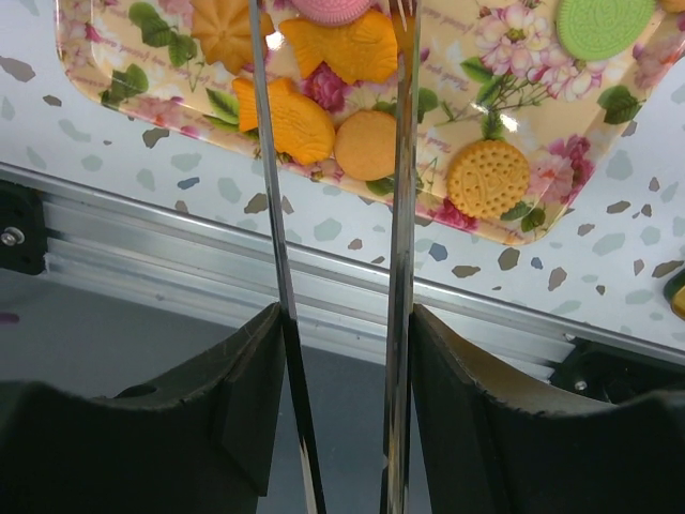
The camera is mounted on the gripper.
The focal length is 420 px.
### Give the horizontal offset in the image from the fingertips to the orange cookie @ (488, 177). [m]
Right by 0.081 meters.

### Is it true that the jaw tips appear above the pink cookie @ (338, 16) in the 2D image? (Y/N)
N.

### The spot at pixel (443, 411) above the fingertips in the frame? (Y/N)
N.

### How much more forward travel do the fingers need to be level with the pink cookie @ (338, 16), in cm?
12.5 centimeters.

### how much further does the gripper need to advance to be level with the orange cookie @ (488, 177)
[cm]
11.4 centimeters.

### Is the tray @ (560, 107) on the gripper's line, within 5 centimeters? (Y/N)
N.

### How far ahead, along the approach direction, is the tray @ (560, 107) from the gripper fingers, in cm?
13.3 centimeters.

